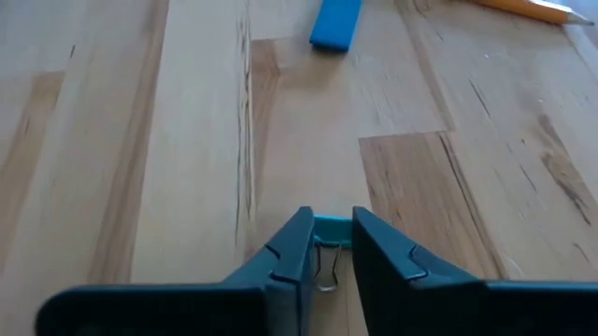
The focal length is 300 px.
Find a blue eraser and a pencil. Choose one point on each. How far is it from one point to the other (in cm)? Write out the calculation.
Blue eraser: at (333, 32), depth ≈ 14.3 cm
Pencil: at (548, 13), depth ≈ 15.6 cm
Offset across the image ≈ 11.4 cm
Depth offset = 15.6 − 14.3 = 1.3 cm
Total distance = √(offset across the image² + depth offset²) = √(11.4² + 1.3²) = 11.5 cm
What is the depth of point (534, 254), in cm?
10.2
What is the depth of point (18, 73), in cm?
13.8
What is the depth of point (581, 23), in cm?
15.4
